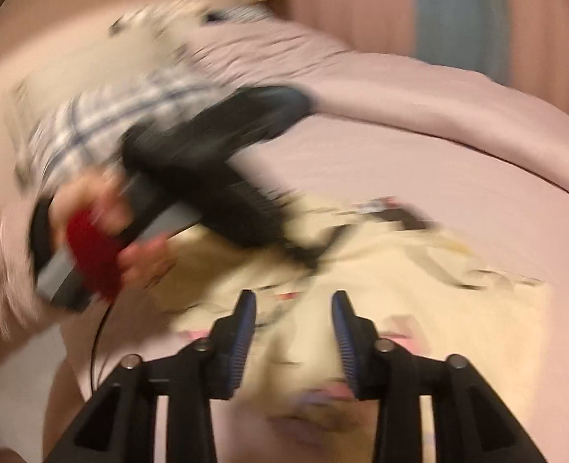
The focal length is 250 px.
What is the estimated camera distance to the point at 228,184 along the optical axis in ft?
0.48

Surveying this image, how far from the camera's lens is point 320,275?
0.21m

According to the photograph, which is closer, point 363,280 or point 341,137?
point 363,280

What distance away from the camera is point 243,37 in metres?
0.73

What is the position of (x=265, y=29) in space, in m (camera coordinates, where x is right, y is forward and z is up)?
(-0.094, 0.789, 0.843)

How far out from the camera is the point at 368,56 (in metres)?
0.88

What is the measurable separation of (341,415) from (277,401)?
1.72 inches

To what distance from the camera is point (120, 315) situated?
211mm

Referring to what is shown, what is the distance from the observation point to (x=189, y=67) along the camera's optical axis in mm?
689

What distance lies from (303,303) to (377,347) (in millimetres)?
122

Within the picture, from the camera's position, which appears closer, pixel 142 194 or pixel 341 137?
pixel 142 194

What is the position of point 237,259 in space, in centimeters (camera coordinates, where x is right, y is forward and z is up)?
(-4.6, 23.9, -2.7)

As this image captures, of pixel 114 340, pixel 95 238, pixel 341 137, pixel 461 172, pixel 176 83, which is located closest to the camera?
pixel 95 238

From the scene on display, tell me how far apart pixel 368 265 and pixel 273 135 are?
36.4 cm

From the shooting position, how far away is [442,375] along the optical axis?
0.06 metres

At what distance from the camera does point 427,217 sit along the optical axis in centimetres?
25.0

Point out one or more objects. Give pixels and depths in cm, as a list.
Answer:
- plaid pillow [104, 115]: 47.3 cm
- pants [438, 315]: 16.3 cm

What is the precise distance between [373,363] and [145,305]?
22.7 cm
